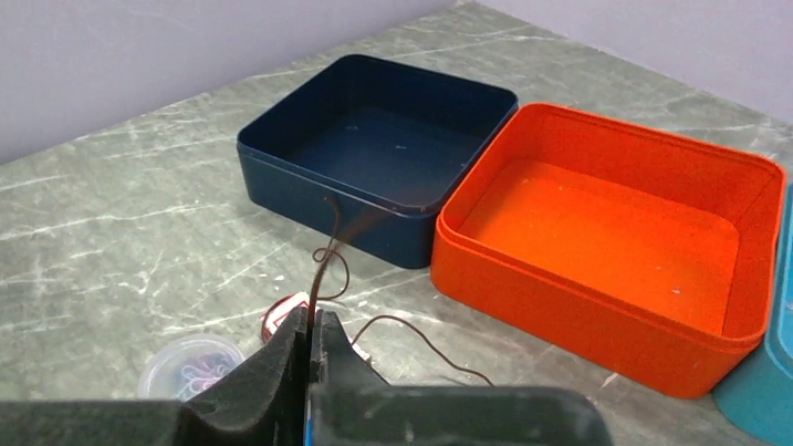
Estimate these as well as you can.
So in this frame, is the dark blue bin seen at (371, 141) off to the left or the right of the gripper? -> right
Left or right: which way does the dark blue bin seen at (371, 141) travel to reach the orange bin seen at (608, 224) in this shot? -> right
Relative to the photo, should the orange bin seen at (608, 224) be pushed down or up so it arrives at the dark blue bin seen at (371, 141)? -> up
